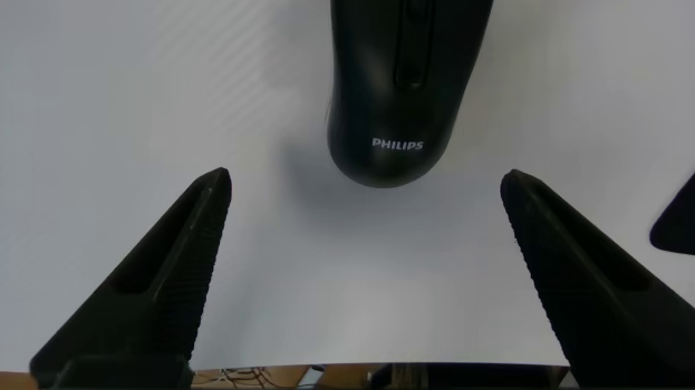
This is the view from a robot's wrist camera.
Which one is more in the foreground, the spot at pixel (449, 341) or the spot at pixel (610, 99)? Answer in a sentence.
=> Of the spot at pixel (610, 99) and the spot at pixel (449, 341), the one nearer the lens is the spot at pixel (610, 99).
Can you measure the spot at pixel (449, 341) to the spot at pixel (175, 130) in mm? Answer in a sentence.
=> The distance of the spot at pixel (449, 341) from the spot at pixel (175, 130) is about 227 millimeters.
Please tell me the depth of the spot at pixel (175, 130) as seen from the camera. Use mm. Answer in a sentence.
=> The estimated depth of the spot at pixel (175, 130) from the camera is 174 millimeters.
